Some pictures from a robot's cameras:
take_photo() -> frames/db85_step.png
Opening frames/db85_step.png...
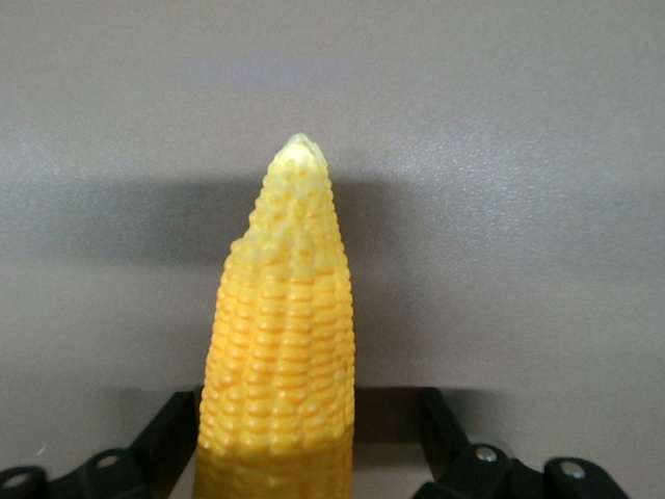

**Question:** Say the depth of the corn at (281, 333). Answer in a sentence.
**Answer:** The camera is separated from the corn at (281, 333) by 107 millimetres.

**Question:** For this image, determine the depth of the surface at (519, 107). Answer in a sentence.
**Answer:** The distance from the camera to the surface at (519, 107) is 132 millimetres.

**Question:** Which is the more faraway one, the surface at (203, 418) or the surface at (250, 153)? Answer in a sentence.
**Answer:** Of the surface at (203, 418) and the surface at (250, 153), the one with the larger depth is the surface at (250, 153).

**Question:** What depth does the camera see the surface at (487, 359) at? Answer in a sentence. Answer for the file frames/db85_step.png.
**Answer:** The picture puts the surface at (487, 359) at a depth of 142 millimetres.

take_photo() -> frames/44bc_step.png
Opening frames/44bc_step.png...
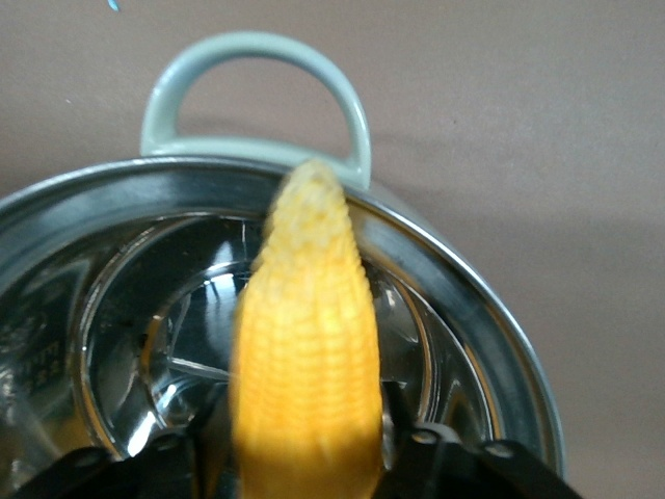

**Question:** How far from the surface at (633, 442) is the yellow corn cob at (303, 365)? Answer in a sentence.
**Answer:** From the yellow corn cob at (303, 365) to the surface at (633, 442) it is 293 millimetres.

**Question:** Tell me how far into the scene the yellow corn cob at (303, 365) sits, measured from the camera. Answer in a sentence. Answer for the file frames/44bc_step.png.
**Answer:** The depth of the yellow corn cob at (303, 365) is 121 millimetres.

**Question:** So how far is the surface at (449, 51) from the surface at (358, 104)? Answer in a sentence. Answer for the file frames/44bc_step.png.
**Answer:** Taking depth into account, the surface at (449, 51) and the surface at (358, 104) are 60 millimetres apart.

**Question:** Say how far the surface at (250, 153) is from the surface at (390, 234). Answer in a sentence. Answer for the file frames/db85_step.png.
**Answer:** Measured point to point, the surface at (250, 153) and the surface at (390, 234) are 56 millimetres apart.

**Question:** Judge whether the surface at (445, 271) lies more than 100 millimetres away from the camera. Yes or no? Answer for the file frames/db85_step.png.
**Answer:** yes

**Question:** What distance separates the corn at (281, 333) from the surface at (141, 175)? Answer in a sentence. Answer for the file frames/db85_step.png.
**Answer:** The segment joining the corn at (281, 333) and the surface at (141, 175) has a length of 82 millimetres.

